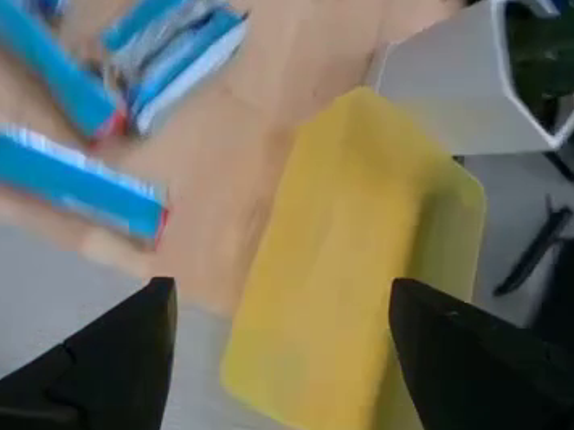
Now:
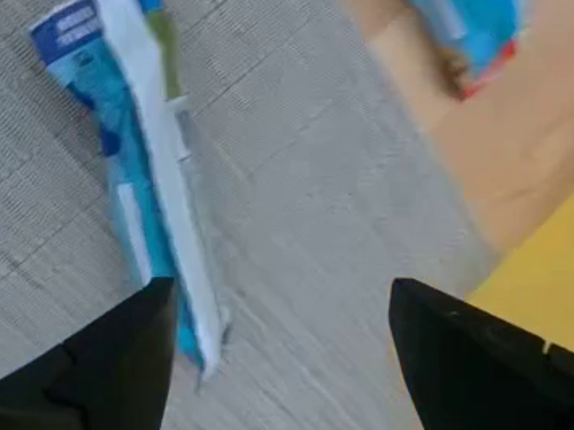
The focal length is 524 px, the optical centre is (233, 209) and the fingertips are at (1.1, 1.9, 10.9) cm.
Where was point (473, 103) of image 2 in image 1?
[163, 247]
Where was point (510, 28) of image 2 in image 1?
[153, 208]
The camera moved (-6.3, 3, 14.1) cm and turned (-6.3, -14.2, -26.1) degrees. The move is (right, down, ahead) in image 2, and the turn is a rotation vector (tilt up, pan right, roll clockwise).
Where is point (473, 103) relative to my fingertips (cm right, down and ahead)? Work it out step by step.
Match in image 1: (163, 247)
Lens distortion: small
With the camera's turn undone = (163, 247) rotated by (6.3, 14.2, 26.1) degrees = (293, 186)
Parallax in x = 293 - 473 = -180 px
Pixels from centre = 293 - 233 = 60 px
Depth = (focal length * move right - pixels from centre * move ahead) / parallax = (524 * (-6.3) - 60 * 14.1) / (-180) = (-3301.2 - 846) / (-180) = -4147.2 / (-180) = 23.0 cm
Right of the camera = (x - centre x) * depth / focal length = (473 - 233) * 23.0 / 524 = 10.5 cm
Down from the camera = (y - centre y) * depth / focal length = (103 - 209) * 23.0 / 524 = -4.7 cm
Offset = (right, down, depth) - fingertips = (10.5, -4.7, 23.0) - (1.1, 1.9, 10.9) = (9.4, -6.6, 12.1) cm
Between the fingers? no
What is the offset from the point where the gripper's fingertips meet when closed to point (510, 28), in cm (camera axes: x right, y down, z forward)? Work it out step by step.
Match in image 1: (153, 208)
Lens distortion: small
With the camera's turn undone = (153, 208) rotated by (6.3, 14.2, 26.1) degrees = (301, 146)
Parallax in x = 301 - 510 = -209 px
Pixels from centre = 301 - 233 = 68 px
Depth = (focal length * move right - pixels from centre * move ahead) / parallax = (524 * (-6.3) - 68 * 14.1) / (-209) = (-3301.2 - 958.8) / (-209) = -4260 / (-209) = 20.4 cm
Right of the camera = (x - centre x) * depth / focal length = (510 - 233) * 20.4 / 524 = 10.8 cm
Down from the camera = (y - centre y) * depth / focal length = (28 - 209) * 20.4 / 524 = -7.0 cm
Offset = (right, down, depth) - fingertips = (10.8, -7.0, 20.4) - (1.1, 1.9, 10.9) = (9.7, -8.9, 9.5) cm
Between the fingers? no
